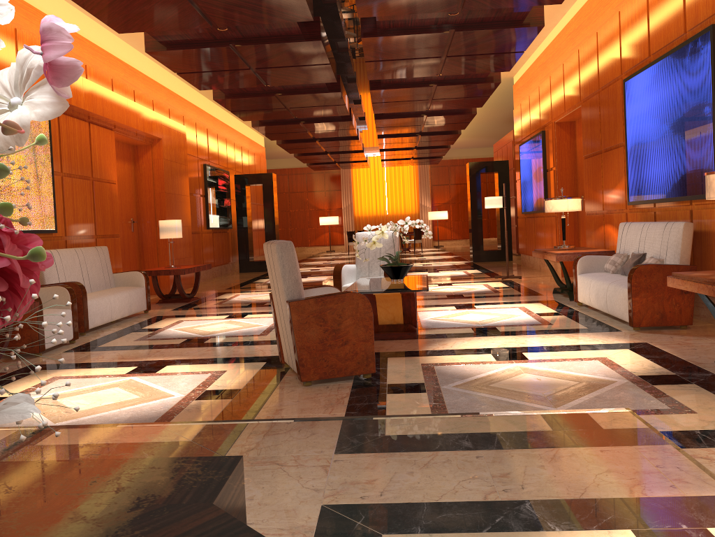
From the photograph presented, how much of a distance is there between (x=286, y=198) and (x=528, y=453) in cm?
2685

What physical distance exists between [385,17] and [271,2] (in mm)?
1476

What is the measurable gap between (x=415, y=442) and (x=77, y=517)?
0.41 m

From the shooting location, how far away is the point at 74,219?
316 inches

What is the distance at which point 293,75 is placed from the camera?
9.06m

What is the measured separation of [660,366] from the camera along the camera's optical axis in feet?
13.6

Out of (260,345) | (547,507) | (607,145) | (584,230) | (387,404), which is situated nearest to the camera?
(547,507)

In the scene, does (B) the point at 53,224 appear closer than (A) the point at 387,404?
No

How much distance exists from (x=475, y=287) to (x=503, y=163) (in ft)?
21.3

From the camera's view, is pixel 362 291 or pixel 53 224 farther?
pixel 53 224

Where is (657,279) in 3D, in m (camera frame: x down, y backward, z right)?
(0.31, -5.37, 2.60)

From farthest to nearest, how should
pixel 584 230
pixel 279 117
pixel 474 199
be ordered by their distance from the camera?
pixel 474 199
pixel 279 117
pixel 584 230

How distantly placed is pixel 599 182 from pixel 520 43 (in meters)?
2.13

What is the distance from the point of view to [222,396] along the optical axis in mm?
3918

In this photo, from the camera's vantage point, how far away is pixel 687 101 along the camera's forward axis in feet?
18.6

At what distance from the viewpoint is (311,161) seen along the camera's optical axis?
20.8 m

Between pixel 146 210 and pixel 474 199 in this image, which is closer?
pixel 146 210

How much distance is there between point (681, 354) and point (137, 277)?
650 centimetres

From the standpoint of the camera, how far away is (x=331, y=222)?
2610cm

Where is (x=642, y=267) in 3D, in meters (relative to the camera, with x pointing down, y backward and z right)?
(0.21, -5.37, 2.48)

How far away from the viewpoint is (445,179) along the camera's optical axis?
2690 cm

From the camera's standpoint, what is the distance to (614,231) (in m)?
7.84

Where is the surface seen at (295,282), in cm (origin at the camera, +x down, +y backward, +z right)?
(25, -409, -41)
